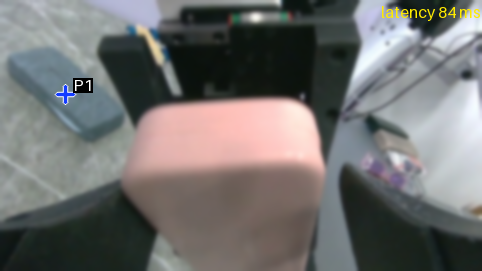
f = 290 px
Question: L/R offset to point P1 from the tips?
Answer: left 0.276 m

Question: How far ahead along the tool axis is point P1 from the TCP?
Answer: about 0.210 m

